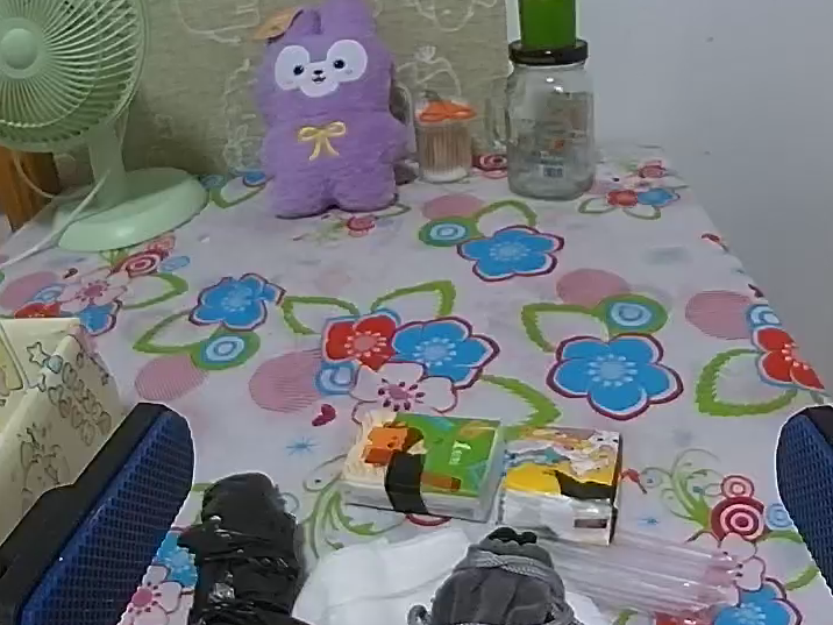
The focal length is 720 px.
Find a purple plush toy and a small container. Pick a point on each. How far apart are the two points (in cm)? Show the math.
Purple plush toy: at (324, 86), depth: about 65.7 cm
Small container: at (549, 86), depth: about 63.0 cm
Offset across the image: about 20.9 cm
Depth offset = 65.7 - 63.0 = 2.7 cm
Straight-line distance = sqrt(offset across the image^2 + depth offset^2) = sqrt(20.9^2 + 2.7^2) = 21.1 cm
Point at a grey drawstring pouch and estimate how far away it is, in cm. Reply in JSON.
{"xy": [498, 622], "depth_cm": 21.9}
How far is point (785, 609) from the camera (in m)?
0.257
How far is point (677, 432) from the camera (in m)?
0.373
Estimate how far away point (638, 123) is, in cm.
79.6
